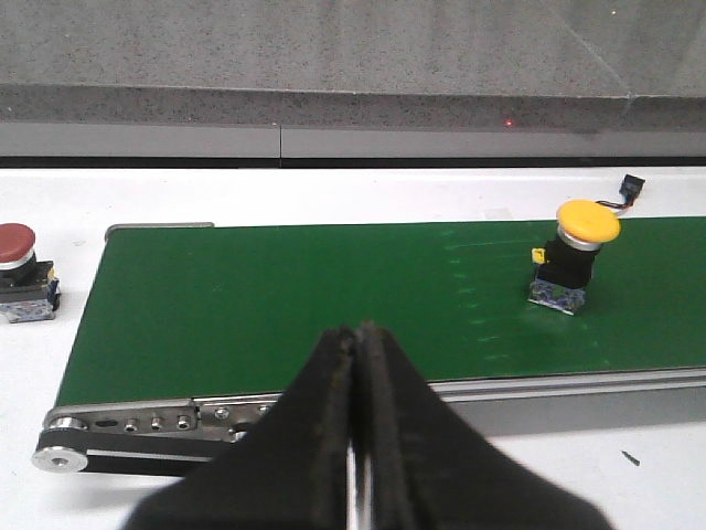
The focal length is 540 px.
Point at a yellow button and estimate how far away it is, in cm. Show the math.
Position in the image: (589, 221)
Edge pixels: (558, 221), (618, 221)
Apparent size = 618 - 558 = 60 px
Physical size ~ 3.7 cm
Depth = focal length * physical size / apparent size = 540 * 3.7 / 60 = 33.3 cm
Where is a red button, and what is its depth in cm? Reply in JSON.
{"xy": [15, 236], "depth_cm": 38.9}
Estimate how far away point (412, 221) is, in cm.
55.1
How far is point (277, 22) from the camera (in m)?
0.664
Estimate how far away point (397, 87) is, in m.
0.557
